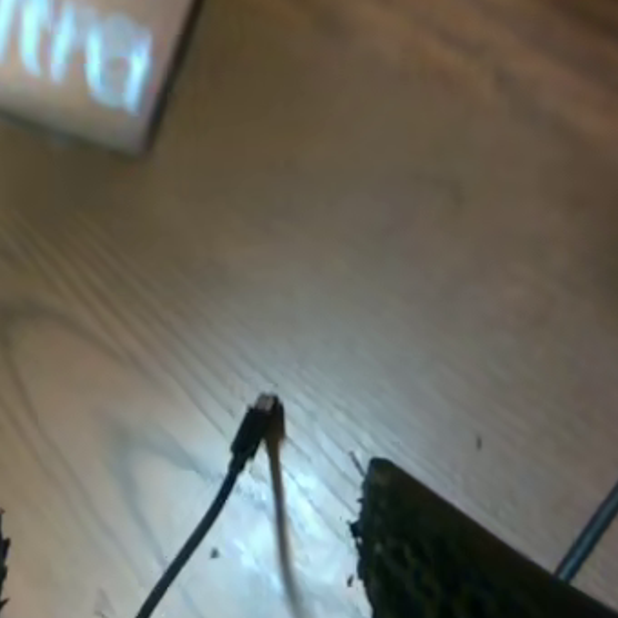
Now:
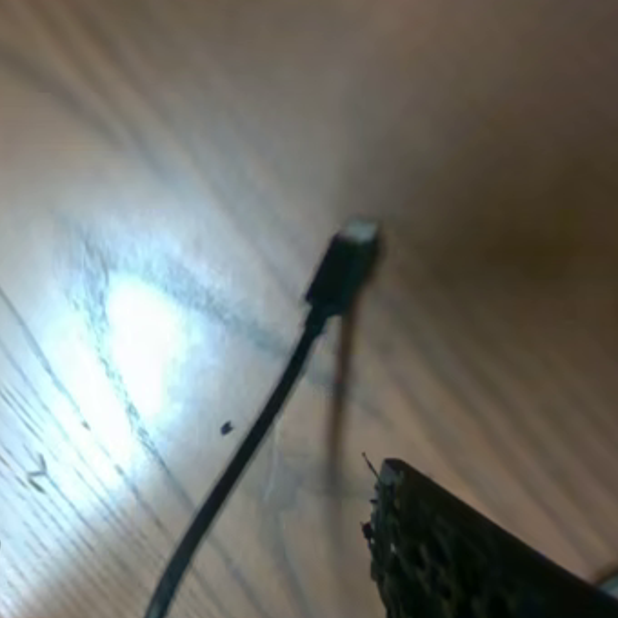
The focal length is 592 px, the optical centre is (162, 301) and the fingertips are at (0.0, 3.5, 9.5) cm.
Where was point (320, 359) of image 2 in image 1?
[258, 492]
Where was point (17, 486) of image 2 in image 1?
[88, 615]
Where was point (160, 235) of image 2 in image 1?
[158, 422]
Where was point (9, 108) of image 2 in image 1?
[65, 350]
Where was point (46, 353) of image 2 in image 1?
[99, 511]
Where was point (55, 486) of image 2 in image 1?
[113, 612]
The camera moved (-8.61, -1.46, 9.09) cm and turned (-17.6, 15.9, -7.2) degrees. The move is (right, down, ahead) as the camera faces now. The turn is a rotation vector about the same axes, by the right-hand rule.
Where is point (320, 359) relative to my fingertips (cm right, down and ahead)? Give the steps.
In image 1: (258, 492)
Lens distortion: small
With the camera's turn undone = (258, 492) rotated by (17.6, -15.9, 7.2) degrees = (79, 303)
Shift in x = 79 - 320 = -241 px
Pixels from centre = 79 - 162 = -83 px
Depth = (focal length * move right - pixels from centre * move ahead) / shift = (592 * (-8.61) - (-83) * 9.09) / (-241) = (-5097.12 - (-754.47)) / (-241) = -4342.65 / (-241) = 18.0 cm
Right of the camera = (x - centre x) * depth / focal length = (320 - 162) * 18.0 / 592 = 4.8 cm
Down from the camera = (y - centre y) * depth / focal length = (359 - 301) * 18.0 / 592 = 1.8 cm
Offset = (right, down, depth) - fingertips = (4.8, 1.8, 18.0) - (0.0, 3.5, 9.5) = (4.8, -1.7, 8.5) cm
Between the fingers? no
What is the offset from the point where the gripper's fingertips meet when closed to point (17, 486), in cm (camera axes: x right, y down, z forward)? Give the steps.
In image 1: (88, 615)
Lens distortion: small
With the camera's turn undone = (88, 615) rotated by (17.6, -15.9, 7.2) degrees = (-101, 403)
Shift in x = -101 - 17 = -118 px
Pixels from centre = -101 - 162 = -263 px
Depth = (focal length * move right - pixels from centre * move ahead) / shift = (592 * (-8.61) - (-263) * 9.09) / (-118) = (-5097.12 - (-2390.67)) / (-118) = -2706.45 / (-118) = 22.9 cm
Right of the camera = (x - centre x) * depth / focal length = (17 - 162) * 22.9 / 592 = -5.6 cm
Down from the camera = (y - centre y) * depth / focal length = (486 - 301) * 22.9 / 592 = 7.2 cm
Offset = (right, down, depth) - fingertips = (-5.6, 7.2, 22.9) - (0.0, 3.5, 9.5) = (-5.6, 3.7, 13.4) cm
Between the fingers? no
